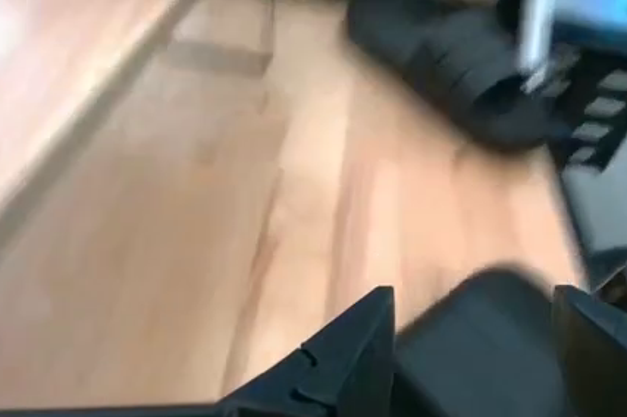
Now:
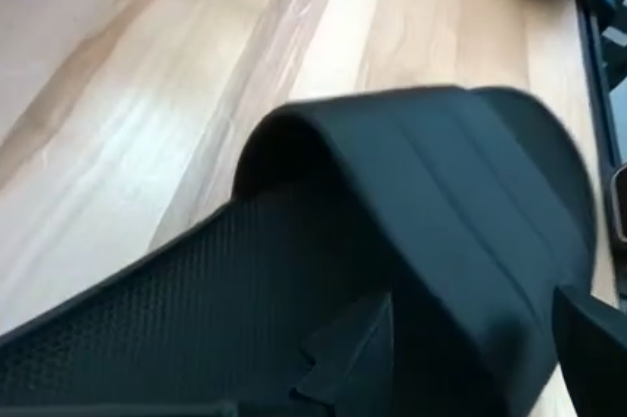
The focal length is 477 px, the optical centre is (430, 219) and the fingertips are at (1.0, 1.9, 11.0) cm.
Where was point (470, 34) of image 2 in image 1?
[468, 219]
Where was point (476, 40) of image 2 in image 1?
[472, 222]
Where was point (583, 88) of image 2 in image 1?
[557, 230]
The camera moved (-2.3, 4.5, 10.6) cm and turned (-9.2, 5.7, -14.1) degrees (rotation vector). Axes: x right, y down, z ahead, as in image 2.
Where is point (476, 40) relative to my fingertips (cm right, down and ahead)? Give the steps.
In image 1: (472, 222)
Lens distortion: small
Corrected for the turn = (472, 222) rotated by (9.2, -5.7, 14.1) degrees = (432, 150)
Parallax in y = 150 - 40 = 110 px
Pixels from centre = 150 - 219 = -69 px
Depth = (focal length * move down - pixels from centre * move ahead) / parallax = (477 * 4.5 - (-69) * 10.6) / 110 = (2146.5 - (-731.4)) / 110 = 2877.9 / 110 = 26.2 cm
Right of the camera = (x - centre x) * depth / focal length = (476 - 430) * 26.2 / 477 = 2.5 cm
Down from the camera = (y - centre y) * depth / focal length = (40 - 219) * 26.2 / 477 = -9.8 cm
Offset = (right, down, depth) - fingertips = (2.5, -9.8, 26.2) - (1.0, 1.9, 11.0) = (1.5, -11.7, 15.2) cm
Between the fingers? no
